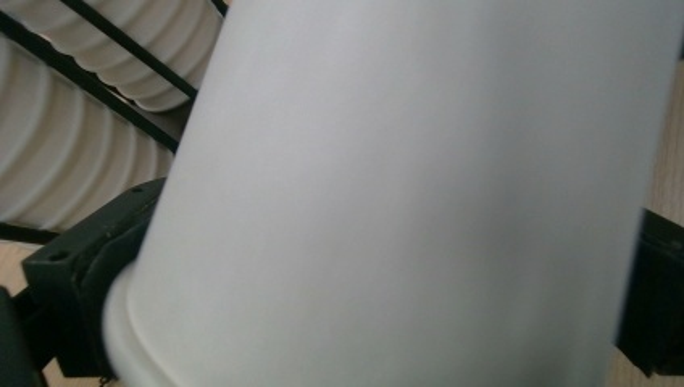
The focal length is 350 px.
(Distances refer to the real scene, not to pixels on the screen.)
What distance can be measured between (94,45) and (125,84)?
0.029 metres

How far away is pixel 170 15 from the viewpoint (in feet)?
0.626

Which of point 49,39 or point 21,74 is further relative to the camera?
point 49,39

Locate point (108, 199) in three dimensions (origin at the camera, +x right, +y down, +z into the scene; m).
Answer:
(-0.112, 0.003, 0.168)

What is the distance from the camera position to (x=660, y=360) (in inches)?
2.39

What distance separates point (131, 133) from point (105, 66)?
0.140ft

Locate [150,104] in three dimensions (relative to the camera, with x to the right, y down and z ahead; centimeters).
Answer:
(-12.2, -5.7, 22.1)

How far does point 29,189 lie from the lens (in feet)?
0.464

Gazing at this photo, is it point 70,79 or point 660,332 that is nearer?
point 660,332

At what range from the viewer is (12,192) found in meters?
0.138

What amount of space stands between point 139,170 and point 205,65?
0.262ft

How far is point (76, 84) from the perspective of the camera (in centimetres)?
16.0

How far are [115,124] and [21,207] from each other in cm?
5.3

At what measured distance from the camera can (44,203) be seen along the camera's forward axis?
148mm

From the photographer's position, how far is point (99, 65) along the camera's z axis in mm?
188

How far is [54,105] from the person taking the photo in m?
0.145

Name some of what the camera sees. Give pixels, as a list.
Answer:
- paper cup (404, 194)

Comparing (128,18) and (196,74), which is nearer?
(128,18)
